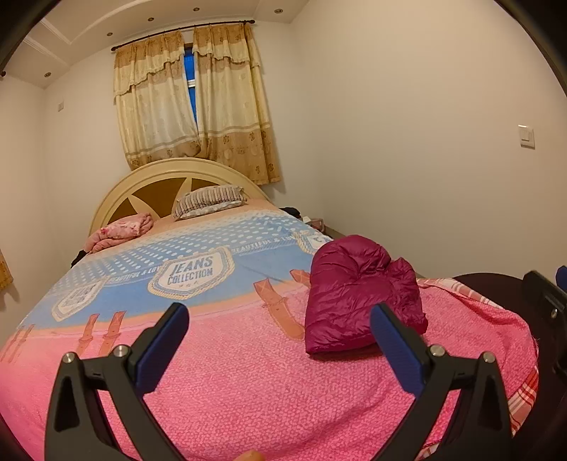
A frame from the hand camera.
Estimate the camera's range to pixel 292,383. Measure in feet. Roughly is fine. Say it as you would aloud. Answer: one foot
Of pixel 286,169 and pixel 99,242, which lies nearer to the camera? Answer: pixel 99,242
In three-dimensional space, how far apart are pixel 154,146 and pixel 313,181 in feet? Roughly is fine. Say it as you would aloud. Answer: six feet
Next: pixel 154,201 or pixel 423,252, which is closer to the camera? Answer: pixel 423,252
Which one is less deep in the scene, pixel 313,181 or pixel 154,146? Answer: pixel 154,146
